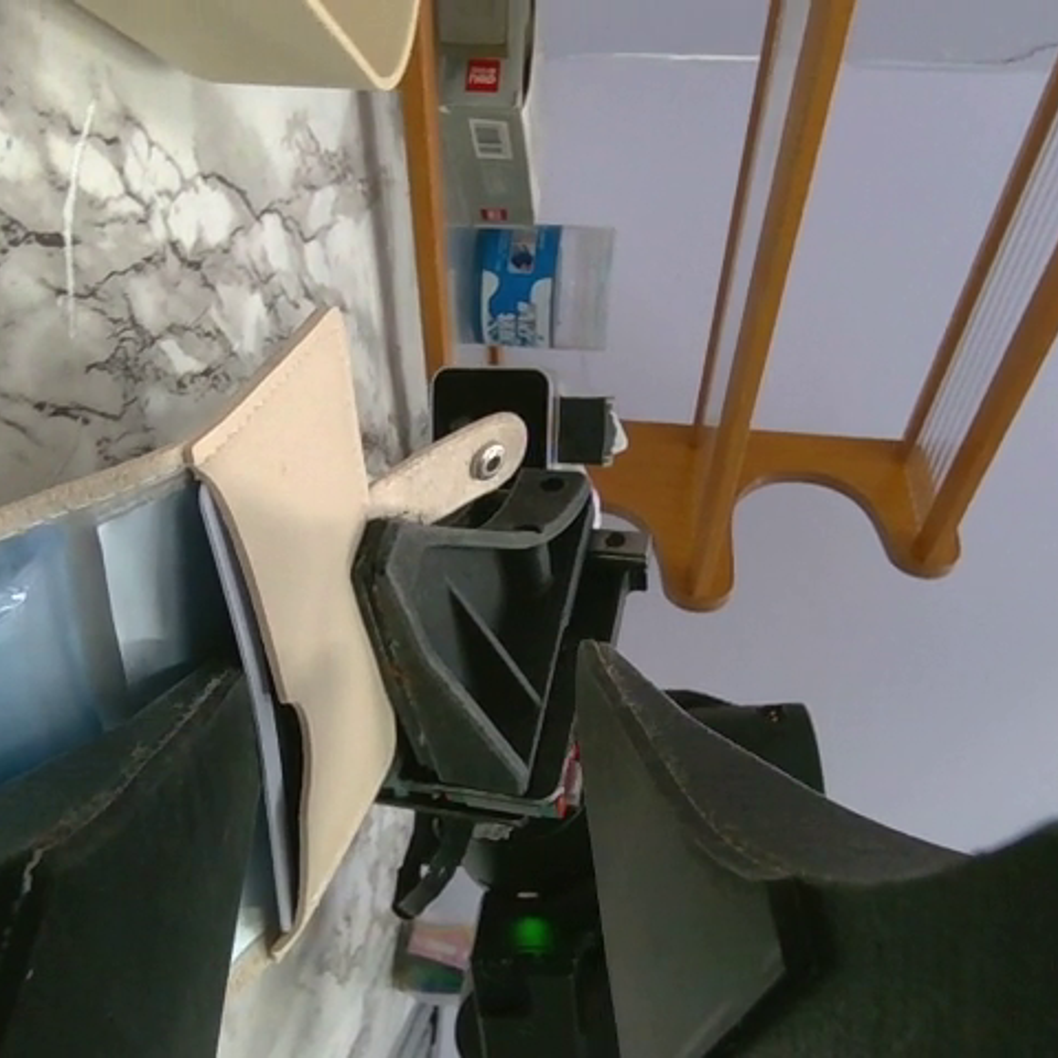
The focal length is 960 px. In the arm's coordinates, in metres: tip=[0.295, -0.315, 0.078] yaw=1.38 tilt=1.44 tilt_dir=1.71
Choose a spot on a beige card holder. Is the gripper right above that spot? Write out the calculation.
Beige card holder: pixel (278, 457)
Going straight down, the gripper lands at: (29, 628)
Gap right in the image ≈ 0.011 m
Gap up in the image ≈ 0.029 m
Image right, in the arm's axes = (cos(yaw), sin(yaw)) = (cos(1.38), sin(1.38)) = (0.190, 0.982)
Image up, in the arm's axes = (-sin(yaw), cos(yaw)) = (-0.982, 0.190)
Move = gap right × image right + gap up × image up = 0.011 × (0.190, 0.982) + 0.029 × (-0.982, 0.190) = (-0.026, 0.016) m
New position = tip + move = (0.295, -0.315) + (-0.026, 0.016) = (0.269, -0.299) m
Distance to move = √((-0.026)² + 0.016²) = 0.031 m
Lined up (within 0.02 m)? 0.031 ≥ 0.02, so no
